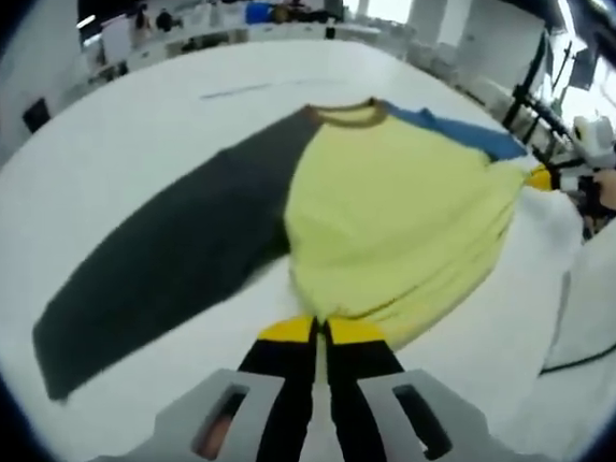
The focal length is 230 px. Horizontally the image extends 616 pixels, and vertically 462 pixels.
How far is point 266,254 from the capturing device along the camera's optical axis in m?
0.166

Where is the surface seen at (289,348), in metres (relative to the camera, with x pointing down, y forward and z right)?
(0.048, 0.084, -0.008)

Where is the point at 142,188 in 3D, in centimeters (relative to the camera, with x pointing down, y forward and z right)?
(-4.2, 19.3, -17.6)

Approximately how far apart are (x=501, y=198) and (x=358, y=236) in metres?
0.222

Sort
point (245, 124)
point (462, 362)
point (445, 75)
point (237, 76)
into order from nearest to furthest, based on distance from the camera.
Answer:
point (462, 362)
point (245, 124)
point (237, 76)
point (445, 75)

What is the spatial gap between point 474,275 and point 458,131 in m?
0.301

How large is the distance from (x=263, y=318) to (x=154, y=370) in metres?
0.091

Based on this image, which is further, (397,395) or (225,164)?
(225,164)

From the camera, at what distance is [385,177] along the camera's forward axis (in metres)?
0.220

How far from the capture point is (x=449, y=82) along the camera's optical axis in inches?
85.51

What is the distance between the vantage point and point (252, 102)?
1.004 feet

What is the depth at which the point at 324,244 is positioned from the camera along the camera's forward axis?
6.47 inches

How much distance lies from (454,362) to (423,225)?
12.1 centimetres

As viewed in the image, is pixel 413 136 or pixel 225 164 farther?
pixel 413 136

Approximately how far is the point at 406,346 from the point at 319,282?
76mm

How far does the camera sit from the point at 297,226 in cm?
17.1

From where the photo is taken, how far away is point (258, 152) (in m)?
0.232

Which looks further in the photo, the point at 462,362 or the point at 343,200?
the point at 343,200

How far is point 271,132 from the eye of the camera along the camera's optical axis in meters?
0.255

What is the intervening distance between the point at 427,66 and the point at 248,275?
11.951 ft

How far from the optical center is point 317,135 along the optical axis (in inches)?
10.00

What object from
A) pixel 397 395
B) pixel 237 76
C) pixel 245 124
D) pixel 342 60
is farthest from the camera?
pixel 342 60

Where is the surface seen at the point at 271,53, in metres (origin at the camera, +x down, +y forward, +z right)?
(-0.533, 0.530, -0.118)
